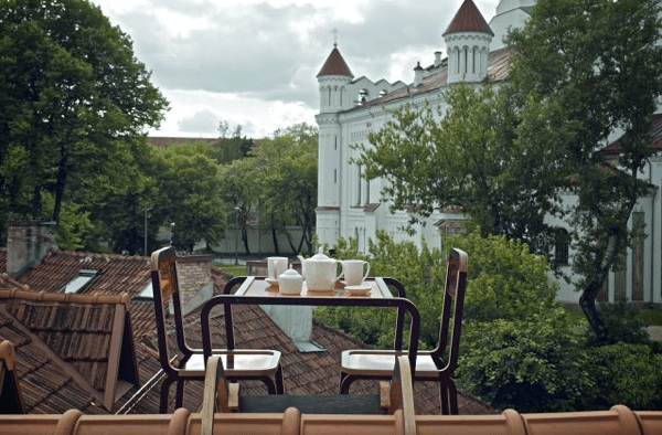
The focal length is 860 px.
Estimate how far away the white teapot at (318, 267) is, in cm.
411.3
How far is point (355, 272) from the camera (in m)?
4.30
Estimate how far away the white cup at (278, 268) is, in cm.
449.6
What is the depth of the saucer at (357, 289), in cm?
412.5
